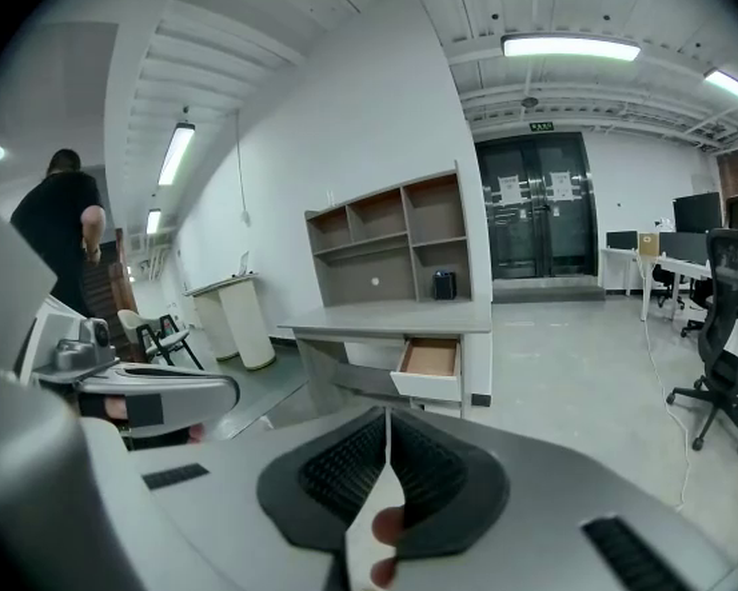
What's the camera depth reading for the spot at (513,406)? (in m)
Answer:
0.90m
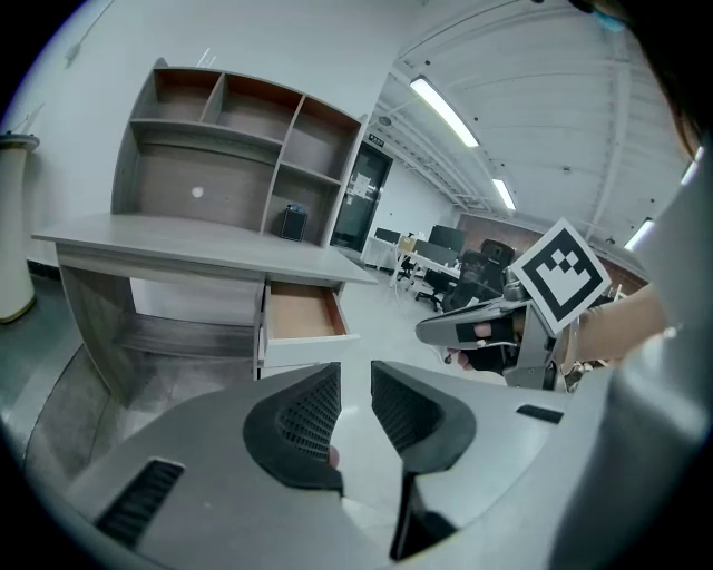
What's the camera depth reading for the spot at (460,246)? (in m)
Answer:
2.09m
